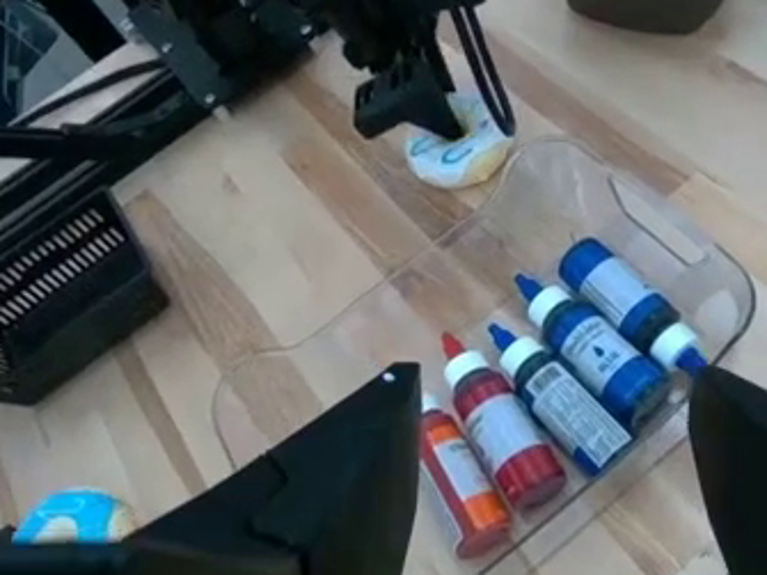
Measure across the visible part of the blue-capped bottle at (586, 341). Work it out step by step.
True size ≈ 12.1 cm
Edge pixels: (519, 274), (654, 409)
Size in pixels = √((654 - 519)² + (409 - 274)²) = 191 px
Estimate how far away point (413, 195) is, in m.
0.579
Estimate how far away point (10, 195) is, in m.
0.666
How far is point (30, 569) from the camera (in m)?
0.035
